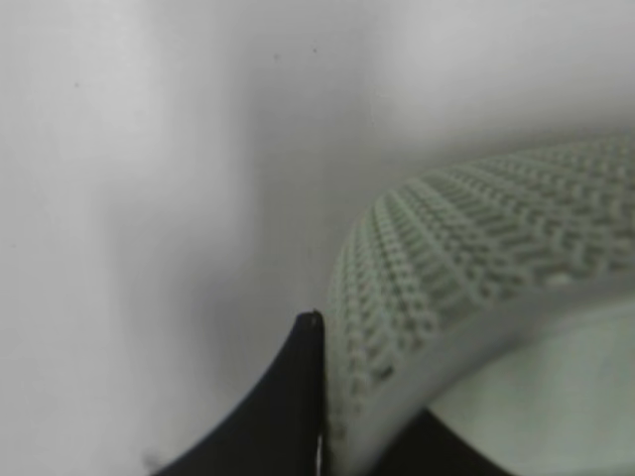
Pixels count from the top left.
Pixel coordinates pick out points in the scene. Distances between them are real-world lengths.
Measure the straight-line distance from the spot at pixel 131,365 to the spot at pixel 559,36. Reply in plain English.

My estimate is 206 mm.

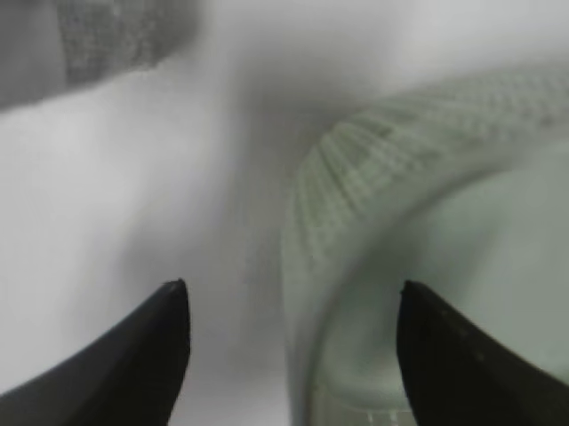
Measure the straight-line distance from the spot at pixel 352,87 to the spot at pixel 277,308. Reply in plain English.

My estimate is 89 mm.

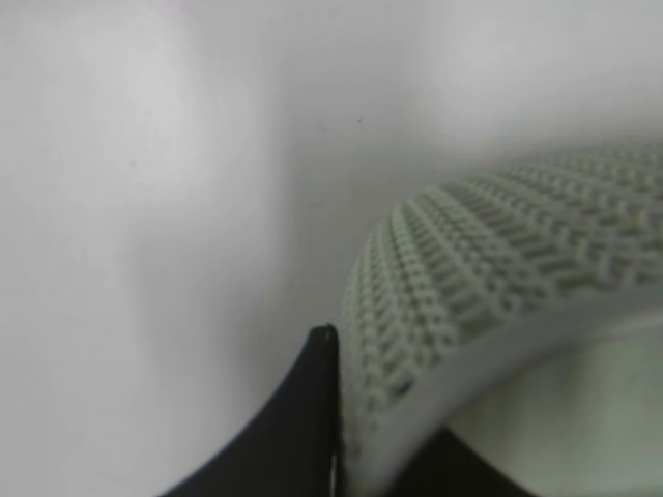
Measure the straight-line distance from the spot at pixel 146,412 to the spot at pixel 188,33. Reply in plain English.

My estimate is 142 mm.

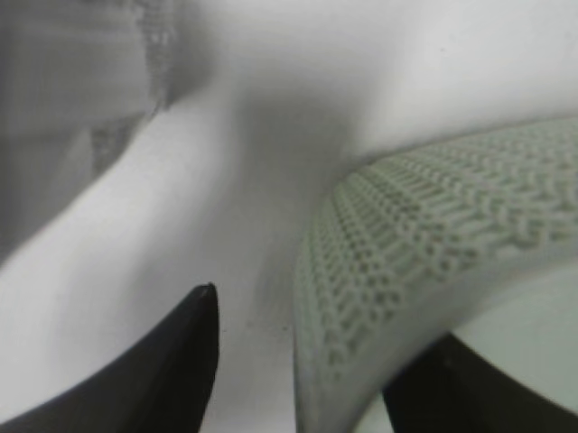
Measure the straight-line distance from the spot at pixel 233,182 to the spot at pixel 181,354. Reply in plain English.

My estimate is 68 mm.

